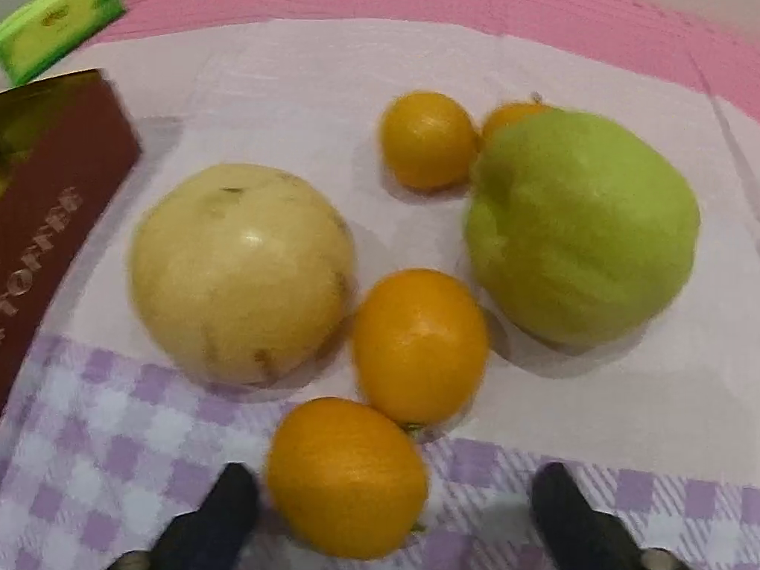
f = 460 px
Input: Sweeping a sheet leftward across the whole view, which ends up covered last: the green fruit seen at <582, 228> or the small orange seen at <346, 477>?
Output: The small orange
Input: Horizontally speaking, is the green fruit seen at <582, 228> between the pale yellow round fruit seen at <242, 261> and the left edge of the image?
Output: No
